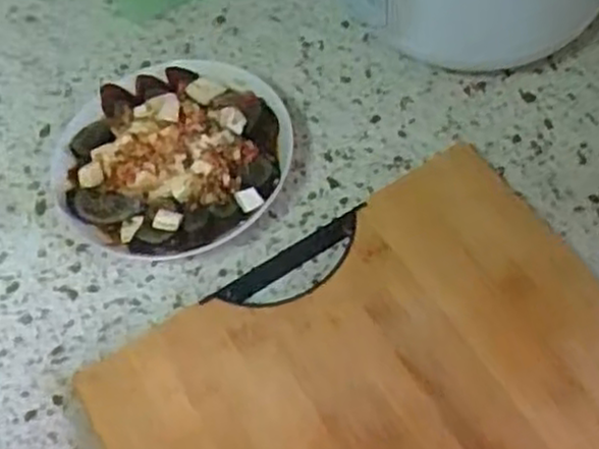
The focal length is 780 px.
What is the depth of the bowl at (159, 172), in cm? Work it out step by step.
Endpoints: (53, 158), (294, 158)
True size ≈ 17.3 cm
Size in pixels = 294 − 53 = 241 px
Distance from the camera = focal length × true size ÷ size in pixels = 780 × 17.3 ÷ 241 = 56.0 cm
